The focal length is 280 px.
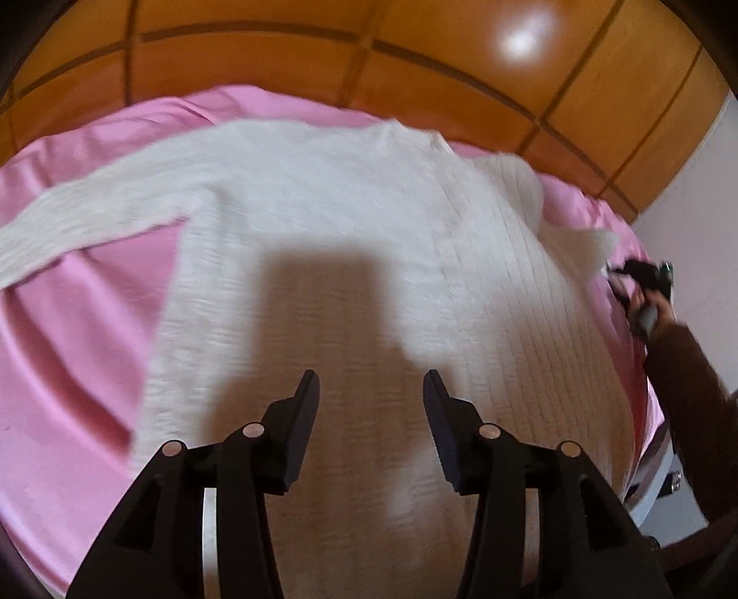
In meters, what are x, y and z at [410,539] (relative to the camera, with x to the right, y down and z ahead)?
(0.022, 0.125, 0.112)

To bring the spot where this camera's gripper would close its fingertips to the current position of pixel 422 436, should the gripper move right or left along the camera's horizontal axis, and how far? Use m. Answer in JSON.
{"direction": "right", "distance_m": 0.030}

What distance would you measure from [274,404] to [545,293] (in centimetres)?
28.7

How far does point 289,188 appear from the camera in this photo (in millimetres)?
211

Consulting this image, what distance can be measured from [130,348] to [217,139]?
209 millimetres

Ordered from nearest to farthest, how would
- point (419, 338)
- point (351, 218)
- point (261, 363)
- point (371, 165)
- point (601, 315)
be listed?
point (261, 363) < point (419, 338) < point (351, 218) < point (371, 165) < point (601, 315)

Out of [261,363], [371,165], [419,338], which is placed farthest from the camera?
[371,165]

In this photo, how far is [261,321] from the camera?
0.154 metres

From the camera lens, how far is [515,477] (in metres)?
0.055

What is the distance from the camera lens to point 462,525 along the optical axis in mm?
121

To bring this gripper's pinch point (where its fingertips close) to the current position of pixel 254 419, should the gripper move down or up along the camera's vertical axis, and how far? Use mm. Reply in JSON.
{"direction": "down", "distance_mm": 22}

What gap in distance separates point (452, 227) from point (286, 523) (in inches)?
10.20

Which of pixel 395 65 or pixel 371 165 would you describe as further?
pixel 395 65

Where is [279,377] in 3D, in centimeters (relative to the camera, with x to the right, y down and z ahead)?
(-4.8, 3.7, 14.1)

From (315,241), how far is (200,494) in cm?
17.1

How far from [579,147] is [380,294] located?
0.679m

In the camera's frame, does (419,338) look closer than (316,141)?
Yes

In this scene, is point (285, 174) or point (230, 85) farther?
point (230, 85)

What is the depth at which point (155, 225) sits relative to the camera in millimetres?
168

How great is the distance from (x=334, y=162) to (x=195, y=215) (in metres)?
0.139

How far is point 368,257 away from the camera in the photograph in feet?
0.662

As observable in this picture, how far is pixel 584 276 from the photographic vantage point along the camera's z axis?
33.1 centimetres

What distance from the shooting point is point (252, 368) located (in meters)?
0.139

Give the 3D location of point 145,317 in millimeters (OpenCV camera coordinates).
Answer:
(-140, 7, 135)

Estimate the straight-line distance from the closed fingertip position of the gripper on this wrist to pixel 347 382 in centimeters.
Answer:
2.5

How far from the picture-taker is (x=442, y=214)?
25.3 cm

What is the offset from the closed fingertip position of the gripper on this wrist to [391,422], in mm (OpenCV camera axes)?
(12, 29, 16)
